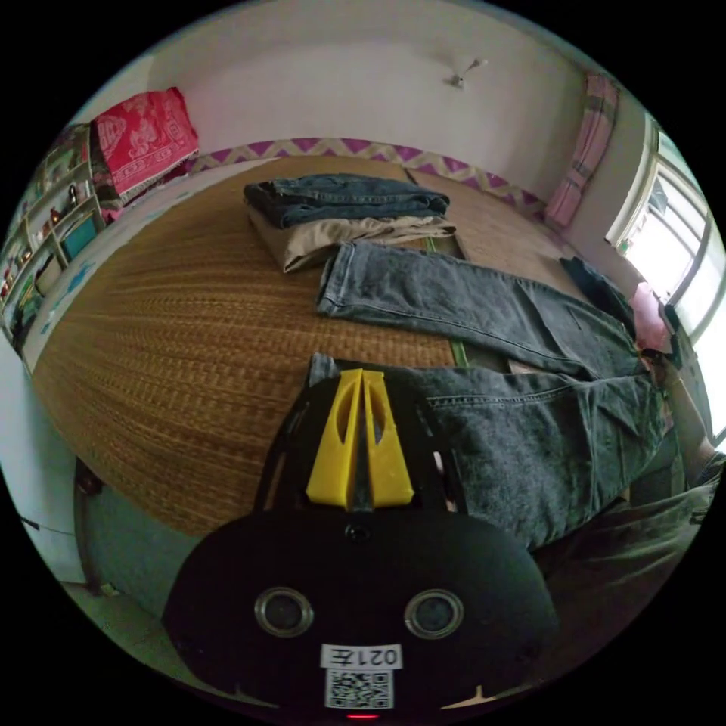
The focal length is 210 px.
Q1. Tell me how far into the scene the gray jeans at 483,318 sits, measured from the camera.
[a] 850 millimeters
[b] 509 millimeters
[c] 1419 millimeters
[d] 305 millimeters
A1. d

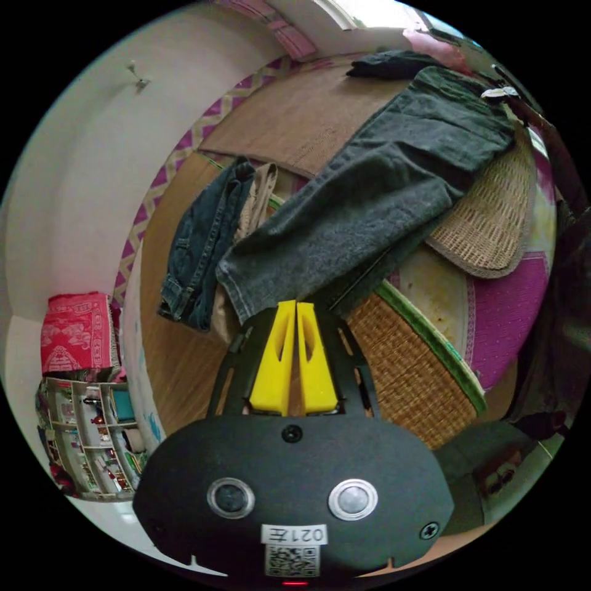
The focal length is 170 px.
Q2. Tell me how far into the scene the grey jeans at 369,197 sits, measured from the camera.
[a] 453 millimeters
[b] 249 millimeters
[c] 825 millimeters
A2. b

